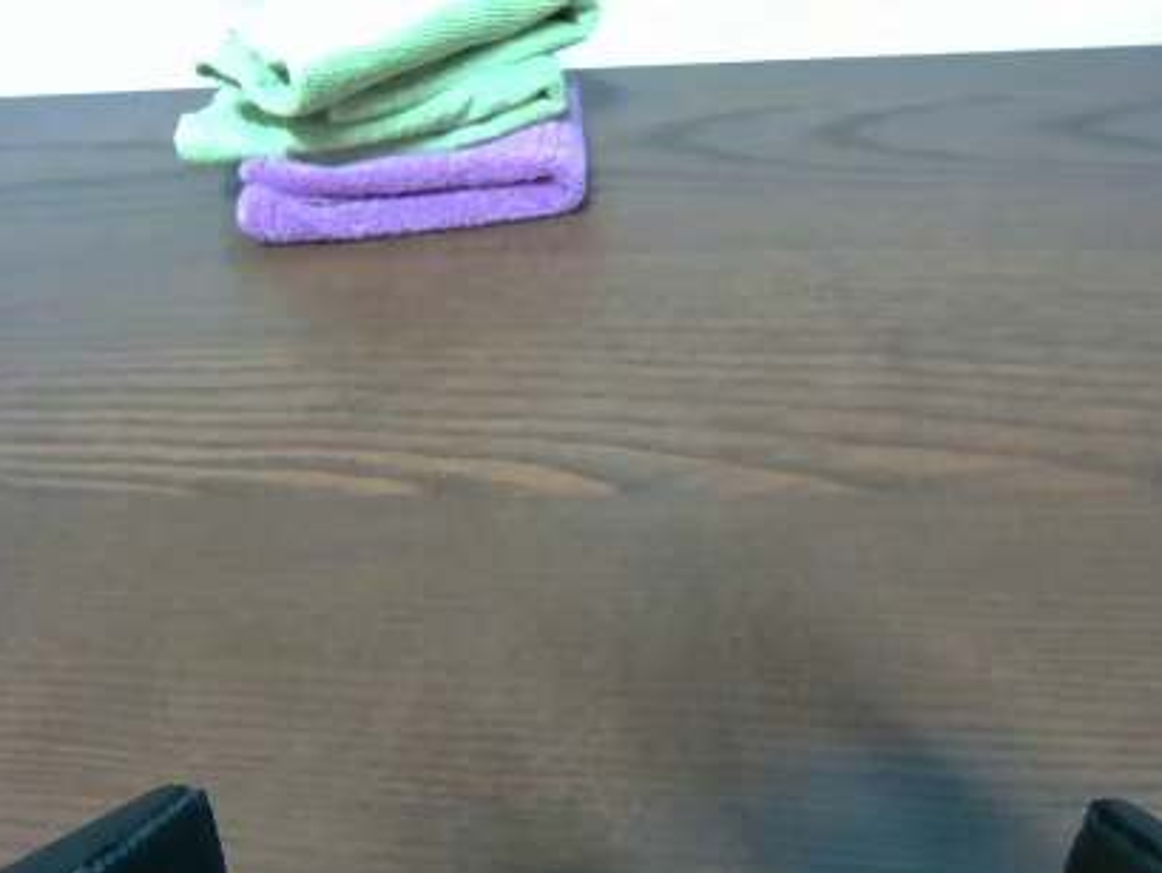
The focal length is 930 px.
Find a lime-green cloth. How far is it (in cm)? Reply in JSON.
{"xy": [441, 75], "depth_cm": 40.2}
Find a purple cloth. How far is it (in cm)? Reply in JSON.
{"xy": [509, 180], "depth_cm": 40.4}
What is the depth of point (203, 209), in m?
0.444
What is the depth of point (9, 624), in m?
0.265
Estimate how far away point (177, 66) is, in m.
0.563
